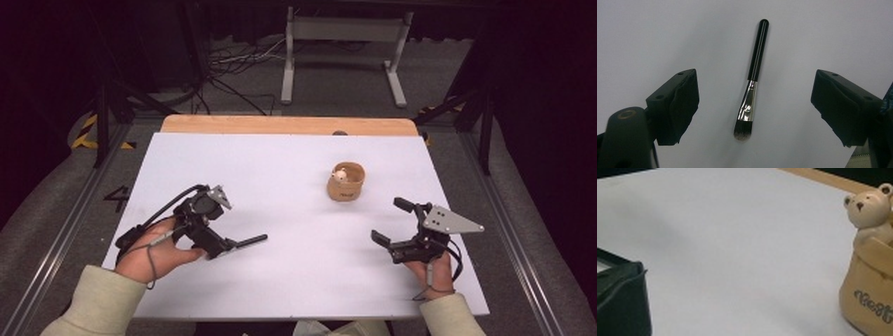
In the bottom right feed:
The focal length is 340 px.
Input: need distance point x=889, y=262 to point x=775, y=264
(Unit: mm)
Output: That's roughly 150 mm.
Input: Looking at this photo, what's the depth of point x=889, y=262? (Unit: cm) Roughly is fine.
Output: About 20 cm from the camera.
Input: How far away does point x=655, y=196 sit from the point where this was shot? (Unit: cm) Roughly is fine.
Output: Its depth is about 52 cm.
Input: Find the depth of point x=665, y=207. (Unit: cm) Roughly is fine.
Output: 48 cm from the camera.
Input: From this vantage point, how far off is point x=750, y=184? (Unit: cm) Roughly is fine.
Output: About 55 cm.
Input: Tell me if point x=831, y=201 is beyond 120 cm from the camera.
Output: no
